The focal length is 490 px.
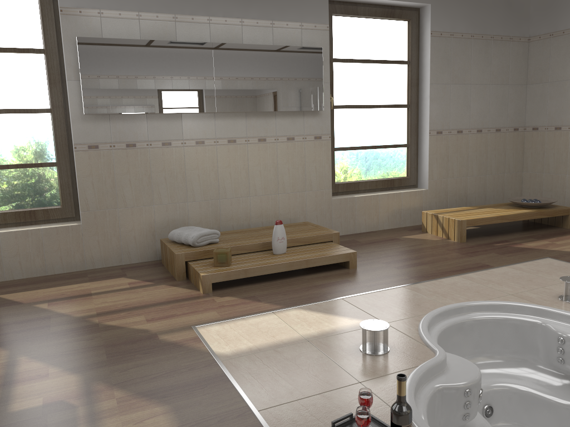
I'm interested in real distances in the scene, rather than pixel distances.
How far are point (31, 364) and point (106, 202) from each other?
6.37 feet

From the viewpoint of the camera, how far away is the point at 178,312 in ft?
10.3

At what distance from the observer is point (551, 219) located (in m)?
5.38

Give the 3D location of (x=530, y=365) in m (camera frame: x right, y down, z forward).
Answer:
(1.48, 0.92, 2.98)

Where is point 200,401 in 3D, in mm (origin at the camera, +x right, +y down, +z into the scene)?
(-357, 795, 2089)

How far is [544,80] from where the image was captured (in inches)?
230

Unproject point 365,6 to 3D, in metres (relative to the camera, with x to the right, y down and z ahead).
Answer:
(0.84, -2.17, 5.17)

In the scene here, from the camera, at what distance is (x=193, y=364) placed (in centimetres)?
242

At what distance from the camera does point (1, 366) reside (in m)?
2.47

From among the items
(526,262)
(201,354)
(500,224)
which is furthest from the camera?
(500,224)

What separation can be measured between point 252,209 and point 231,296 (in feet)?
4.93

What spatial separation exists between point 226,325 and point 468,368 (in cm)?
133

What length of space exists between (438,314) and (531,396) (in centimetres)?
68

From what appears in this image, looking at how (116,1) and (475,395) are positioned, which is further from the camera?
(116,1)

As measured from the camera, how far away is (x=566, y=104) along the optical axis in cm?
563

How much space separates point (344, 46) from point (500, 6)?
6.75 feet

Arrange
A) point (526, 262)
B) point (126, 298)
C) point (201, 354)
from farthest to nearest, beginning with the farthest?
1. point (526, 262)
2. point (126, 298)
3. point (201, 354)

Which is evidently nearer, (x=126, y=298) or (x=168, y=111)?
(x=126, y=298)

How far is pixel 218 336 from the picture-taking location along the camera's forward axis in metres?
2.75

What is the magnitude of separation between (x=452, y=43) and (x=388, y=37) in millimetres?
746

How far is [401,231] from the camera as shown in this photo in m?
5.36

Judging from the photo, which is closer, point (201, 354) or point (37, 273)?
point (201, 354)

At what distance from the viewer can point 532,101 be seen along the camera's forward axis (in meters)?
6.02
